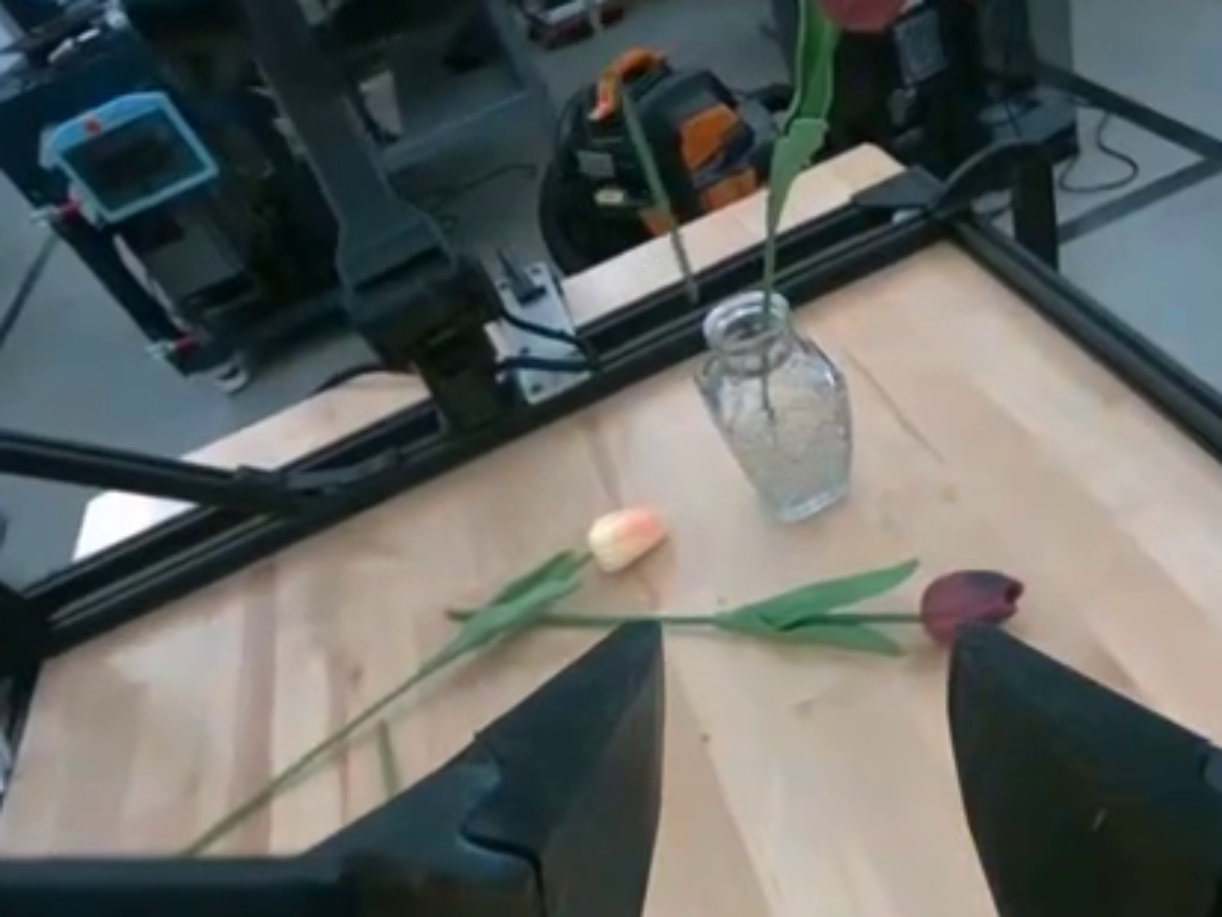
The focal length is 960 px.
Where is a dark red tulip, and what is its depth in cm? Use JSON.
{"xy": [971, 595], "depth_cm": 44.7}
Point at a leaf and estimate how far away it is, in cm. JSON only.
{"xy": [793, 606], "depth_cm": 48.9}
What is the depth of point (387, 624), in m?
0.598
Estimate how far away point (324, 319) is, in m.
2.748
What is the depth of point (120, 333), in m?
3.254
